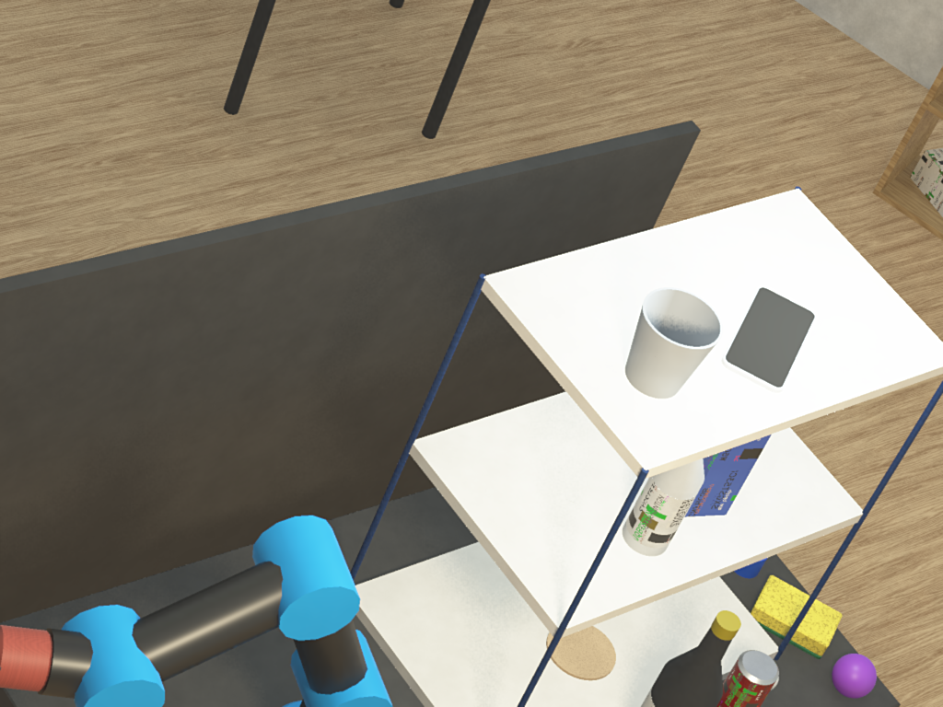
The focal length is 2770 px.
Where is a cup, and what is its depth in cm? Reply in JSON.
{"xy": [670, 341], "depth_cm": 290.4}
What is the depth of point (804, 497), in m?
3.350
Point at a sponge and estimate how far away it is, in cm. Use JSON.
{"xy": [785, 611], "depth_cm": 357.5}
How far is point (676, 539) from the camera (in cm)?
322.8
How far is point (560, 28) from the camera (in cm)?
550.2
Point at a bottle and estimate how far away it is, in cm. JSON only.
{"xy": [662, 508], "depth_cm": 314.1}
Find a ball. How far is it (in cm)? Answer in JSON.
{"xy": [854, 676], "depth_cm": 350.6}
